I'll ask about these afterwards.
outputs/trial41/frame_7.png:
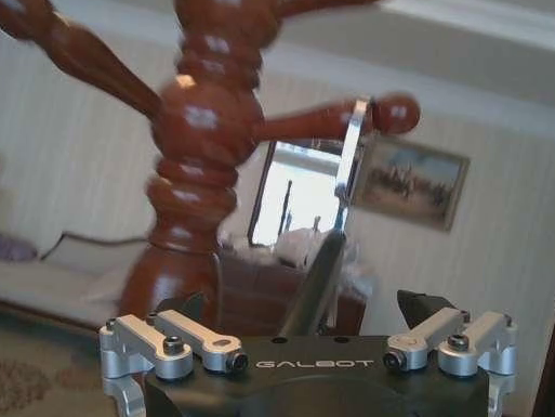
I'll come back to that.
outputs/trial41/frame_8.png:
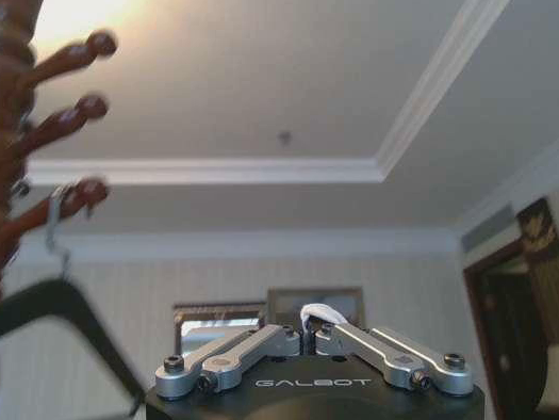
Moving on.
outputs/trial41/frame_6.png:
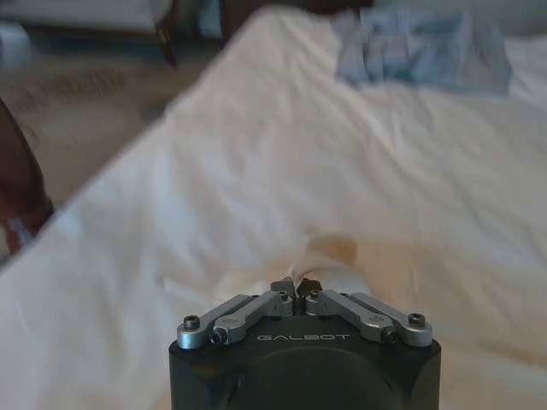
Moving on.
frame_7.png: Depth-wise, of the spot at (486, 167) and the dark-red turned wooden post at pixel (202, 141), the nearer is the dark-red turned wooden post at pixel (202, 141).
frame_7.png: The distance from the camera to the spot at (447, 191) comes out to 334 cm.
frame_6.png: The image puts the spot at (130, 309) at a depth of 31 cm.
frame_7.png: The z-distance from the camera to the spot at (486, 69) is 285 cm.
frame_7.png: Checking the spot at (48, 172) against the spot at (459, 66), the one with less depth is the spot at (459, 66).
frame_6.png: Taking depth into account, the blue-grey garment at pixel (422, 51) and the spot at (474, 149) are 32 cm apart.
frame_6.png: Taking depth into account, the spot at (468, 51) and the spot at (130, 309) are 89 cm apart.
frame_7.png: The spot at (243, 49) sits 32 cm from the camera.
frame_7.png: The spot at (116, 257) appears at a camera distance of 327 cm.
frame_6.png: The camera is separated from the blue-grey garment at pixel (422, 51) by 74 cm.
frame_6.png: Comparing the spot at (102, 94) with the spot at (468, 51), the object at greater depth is the spot at (102, 94).
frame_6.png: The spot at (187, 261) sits 35 cm from the camera.
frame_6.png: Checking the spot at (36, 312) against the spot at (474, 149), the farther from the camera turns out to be the spot at (474, 149).
